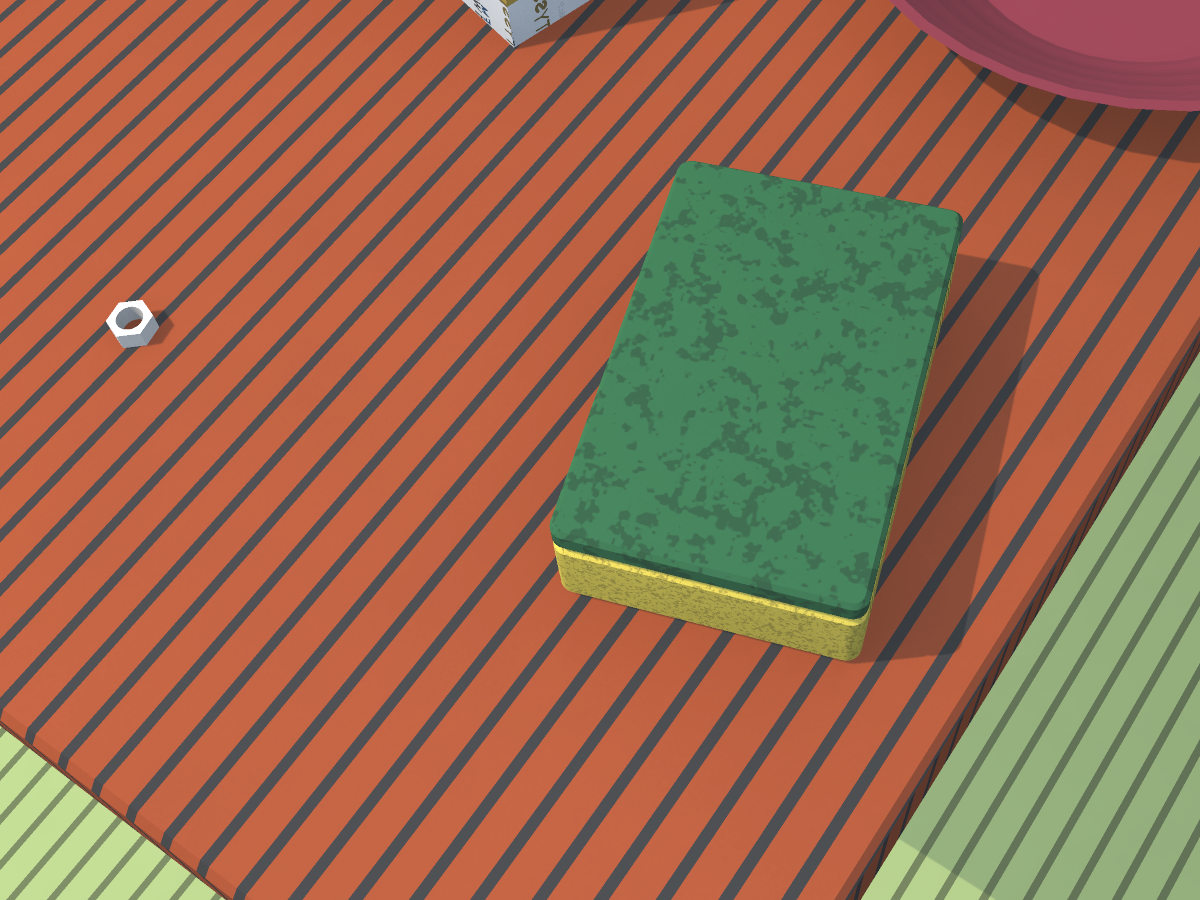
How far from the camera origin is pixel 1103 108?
1.272 ft

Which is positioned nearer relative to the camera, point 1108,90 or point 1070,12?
point 1108,90

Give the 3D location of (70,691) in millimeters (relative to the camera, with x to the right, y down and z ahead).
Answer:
(-110, 50, 330)

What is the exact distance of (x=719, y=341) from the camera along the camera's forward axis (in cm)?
32.9

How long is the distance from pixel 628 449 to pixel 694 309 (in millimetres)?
36

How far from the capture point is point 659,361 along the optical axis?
1.075 feet

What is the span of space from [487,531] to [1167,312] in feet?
0.523

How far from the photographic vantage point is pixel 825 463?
313 millimetres

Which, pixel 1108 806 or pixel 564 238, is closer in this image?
pixel 564 238

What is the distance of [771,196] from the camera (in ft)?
1.138

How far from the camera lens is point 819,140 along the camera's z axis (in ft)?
1.276

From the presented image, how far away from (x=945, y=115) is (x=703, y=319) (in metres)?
0.102

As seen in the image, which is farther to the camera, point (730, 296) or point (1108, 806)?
point (1108, 806)

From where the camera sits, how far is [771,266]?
0.338 m

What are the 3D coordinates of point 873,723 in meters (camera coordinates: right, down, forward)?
(0.054, 0.054, 0.314)

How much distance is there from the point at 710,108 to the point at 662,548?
0.455 feet

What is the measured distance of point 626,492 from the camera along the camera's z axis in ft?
1.026

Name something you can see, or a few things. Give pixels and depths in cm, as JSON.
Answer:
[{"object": "nut", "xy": [129, 315], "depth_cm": 37.5}]
